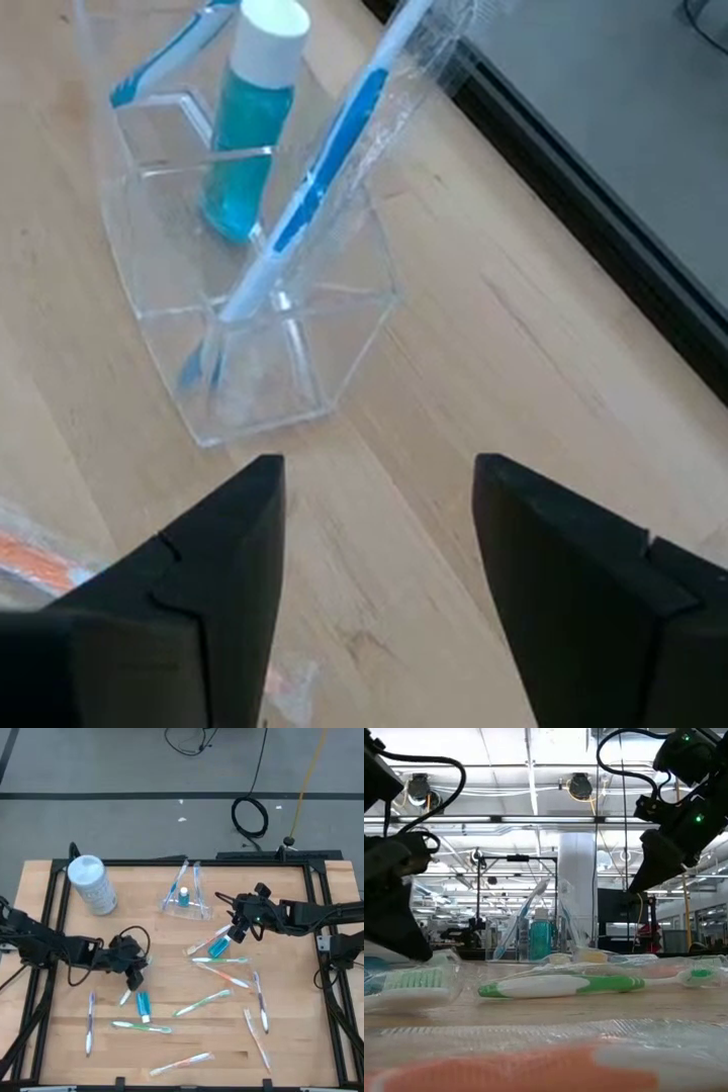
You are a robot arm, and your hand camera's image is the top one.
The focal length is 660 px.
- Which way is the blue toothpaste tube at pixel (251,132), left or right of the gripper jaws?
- left
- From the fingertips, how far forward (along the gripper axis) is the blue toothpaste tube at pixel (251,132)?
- 14.3 cm
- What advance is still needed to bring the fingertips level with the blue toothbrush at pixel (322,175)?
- 10.9 cm
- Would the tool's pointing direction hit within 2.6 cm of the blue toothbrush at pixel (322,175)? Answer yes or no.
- no
